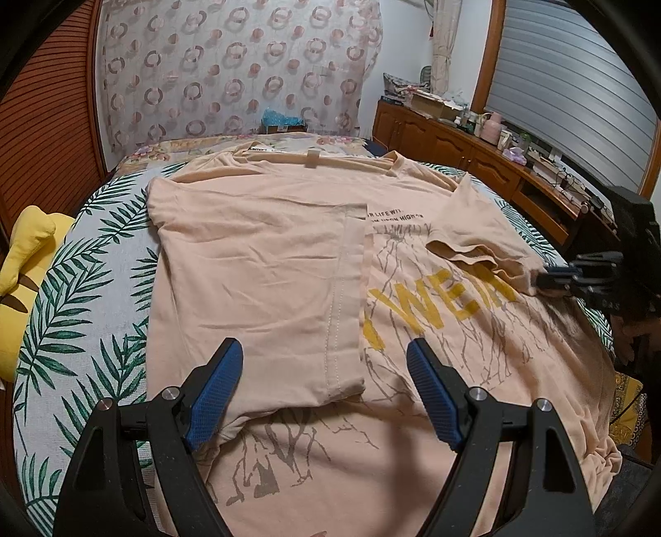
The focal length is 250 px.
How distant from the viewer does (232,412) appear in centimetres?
9.4

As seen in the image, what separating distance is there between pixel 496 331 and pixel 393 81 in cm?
229.3

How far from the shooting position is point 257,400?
4.01 inches

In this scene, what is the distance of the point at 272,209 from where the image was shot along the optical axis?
0.689ft

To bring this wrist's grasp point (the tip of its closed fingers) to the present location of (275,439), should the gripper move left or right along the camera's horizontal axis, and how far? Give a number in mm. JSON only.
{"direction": "left", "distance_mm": 22}

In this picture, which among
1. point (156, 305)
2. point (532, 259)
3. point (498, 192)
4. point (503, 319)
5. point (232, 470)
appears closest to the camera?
point (232, 470)

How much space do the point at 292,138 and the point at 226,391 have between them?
142.5cm

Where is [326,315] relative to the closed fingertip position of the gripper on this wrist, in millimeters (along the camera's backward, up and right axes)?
(-15, 12, 2)

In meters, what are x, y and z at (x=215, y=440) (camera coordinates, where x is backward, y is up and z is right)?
(-0.085, -0.070, -0.046)

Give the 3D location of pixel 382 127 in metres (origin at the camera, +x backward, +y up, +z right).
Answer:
(-1.924, 1.306, 0.514)

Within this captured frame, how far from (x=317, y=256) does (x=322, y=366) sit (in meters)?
0.08

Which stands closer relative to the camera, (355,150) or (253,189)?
(253,189)

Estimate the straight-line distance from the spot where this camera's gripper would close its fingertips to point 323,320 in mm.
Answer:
16

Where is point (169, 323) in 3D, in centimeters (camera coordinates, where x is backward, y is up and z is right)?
(-12.4, -2.7, -8.8)

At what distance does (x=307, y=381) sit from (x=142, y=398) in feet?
0.30

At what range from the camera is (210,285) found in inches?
5.70

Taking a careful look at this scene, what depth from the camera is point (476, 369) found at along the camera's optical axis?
135mm

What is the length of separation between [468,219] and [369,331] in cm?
22.2

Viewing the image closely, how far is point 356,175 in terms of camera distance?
30.4 cm

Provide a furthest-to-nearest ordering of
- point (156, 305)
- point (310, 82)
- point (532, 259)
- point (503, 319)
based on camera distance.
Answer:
point (310, 82)
point (532, 259)
point (503, 319)
point (156, 305)

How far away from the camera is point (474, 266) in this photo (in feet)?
0.68

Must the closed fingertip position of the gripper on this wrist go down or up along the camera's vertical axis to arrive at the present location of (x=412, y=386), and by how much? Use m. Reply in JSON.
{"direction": "down", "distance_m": 0.024}

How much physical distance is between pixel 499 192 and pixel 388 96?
131.7 centimetres

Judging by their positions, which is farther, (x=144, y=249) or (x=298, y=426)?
(x=144, y=249)

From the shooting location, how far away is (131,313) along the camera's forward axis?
13.0 cm

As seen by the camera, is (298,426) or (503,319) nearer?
(298,426)

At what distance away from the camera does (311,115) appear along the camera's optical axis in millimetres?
1786
